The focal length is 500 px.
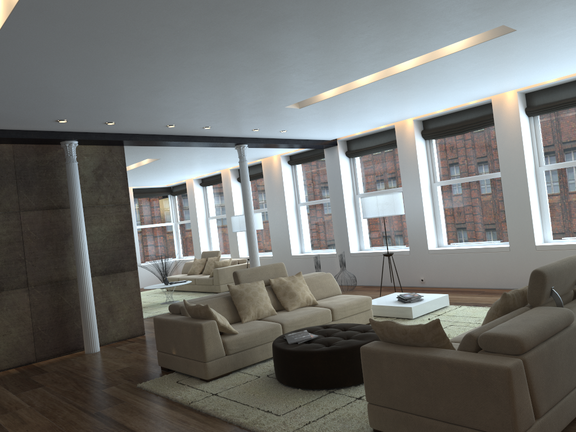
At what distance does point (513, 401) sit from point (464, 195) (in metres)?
6.47

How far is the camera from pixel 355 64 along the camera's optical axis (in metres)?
5.18

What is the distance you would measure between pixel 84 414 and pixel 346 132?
6670 millimetres

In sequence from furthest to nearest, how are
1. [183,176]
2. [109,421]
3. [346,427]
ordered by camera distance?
1. [183,176]
2. [109,421]
3. [346,427]

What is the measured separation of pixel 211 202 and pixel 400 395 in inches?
468

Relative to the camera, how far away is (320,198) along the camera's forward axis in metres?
11.2

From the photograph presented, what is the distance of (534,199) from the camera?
7588 mm

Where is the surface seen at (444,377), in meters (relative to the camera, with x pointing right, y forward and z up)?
(0.89, 2.83, -0.92)

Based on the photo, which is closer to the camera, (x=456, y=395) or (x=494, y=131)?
(x=456, y=395)

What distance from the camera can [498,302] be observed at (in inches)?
135

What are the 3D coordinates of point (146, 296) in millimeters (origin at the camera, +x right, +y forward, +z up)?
(-3507, 12366, -2001)

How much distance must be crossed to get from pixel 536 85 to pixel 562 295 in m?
4.67

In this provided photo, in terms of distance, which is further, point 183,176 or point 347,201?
point 183,176

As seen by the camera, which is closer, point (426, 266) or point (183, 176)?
point (426, 266)

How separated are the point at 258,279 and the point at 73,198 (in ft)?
9.23

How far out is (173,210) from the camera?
16.0m

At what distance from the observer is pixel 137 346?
6.82m

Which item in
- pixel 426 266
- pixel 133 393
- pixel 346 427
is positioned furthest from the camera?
pixel 426 266

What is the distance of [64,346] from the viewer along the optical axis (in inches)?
268

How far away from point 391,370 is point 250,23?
2.70m

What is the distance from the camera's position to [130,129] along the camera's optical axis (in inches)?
275

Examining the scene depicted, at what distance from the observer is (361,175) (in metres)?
10.3

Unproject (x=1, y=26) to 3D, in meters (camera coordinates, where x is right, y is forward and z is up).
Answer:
(-1.94, 3.38, 1.28)
